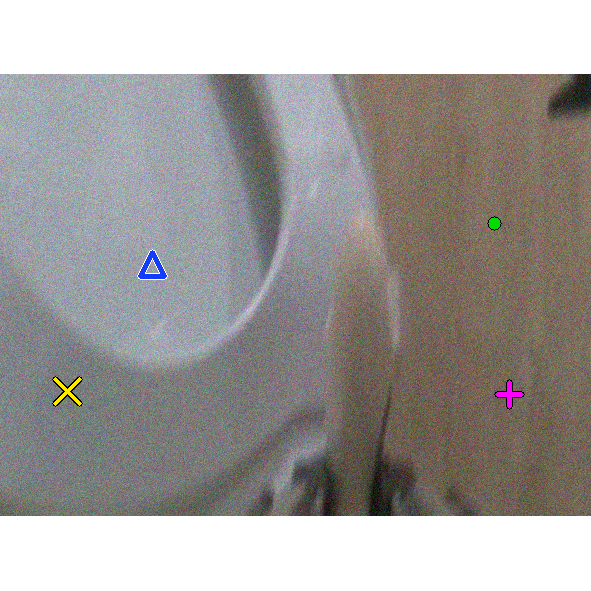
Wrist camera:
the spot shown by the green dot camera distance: 726 mm
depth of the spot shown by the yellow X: 278 mm
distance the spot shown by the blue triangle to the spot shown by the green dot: 514 mm
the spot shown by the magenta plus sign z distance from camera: 710 mm
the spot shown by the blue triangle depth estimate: 379 mm
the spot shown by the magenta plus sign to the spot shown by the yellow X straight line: 597 mm
